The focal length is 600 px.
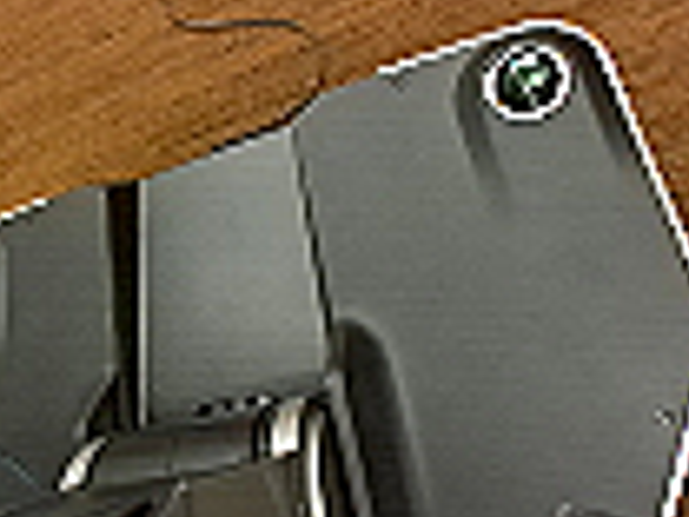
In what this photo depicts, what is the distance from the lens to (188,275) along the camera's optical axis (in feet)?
1.68

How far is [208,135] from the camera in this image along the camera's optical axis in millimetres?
785

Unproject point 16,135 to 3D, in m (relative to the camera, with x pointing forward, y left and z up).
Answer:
(0.875, 0.506, 0.190)

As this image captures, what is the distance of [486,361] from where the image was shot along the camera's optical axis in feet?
1.32

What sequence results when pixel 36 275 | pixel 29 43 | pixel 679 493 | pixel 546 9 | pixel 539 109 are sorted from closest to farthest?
1. pixel 679 493
2. pixel 539 109
3. pixel 36 275
4. pixel 546 9
5. pixel 29 43

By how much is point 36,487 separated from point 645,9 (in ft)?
2.50

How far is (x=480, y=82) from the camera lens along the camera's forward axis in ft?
1.45

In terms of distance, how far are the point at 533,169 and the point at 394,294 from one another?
0.414 ft

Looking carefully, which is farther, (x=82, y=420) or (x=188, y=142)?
(x=188, y=142)

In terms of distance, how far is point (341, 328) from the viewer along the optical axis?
42.9 cm

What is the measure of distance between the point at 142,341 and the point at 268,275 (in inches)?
5.08

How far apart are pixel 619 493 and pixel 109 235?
0.43 m

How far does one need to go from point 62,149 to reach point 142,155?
0.467 ft

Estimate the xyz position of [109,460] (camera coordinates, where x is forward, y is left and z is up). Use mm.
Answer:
(363, 148, -128)

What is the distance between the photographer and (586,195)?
40.9 cm

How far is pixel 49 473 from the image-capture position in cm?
47.9

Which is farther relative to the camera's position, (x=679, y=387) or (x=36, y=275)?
(x=36, y=275)

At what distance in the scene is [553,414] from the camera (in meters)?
0.39

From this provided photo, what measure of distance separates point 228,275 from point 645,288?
0.994 ft

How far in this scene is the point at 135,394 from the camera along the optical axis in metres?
0.49

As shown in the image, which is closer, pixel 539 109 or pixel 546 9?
pixel 539 109

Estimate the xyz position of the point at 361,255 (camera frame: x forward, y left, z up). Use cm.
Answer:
(43.9, -1.1, 0.2)

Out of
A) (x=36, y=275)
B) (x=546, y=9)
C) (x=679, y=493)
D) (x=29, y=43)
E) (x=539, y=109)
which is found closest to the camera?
(x=679, y=493)
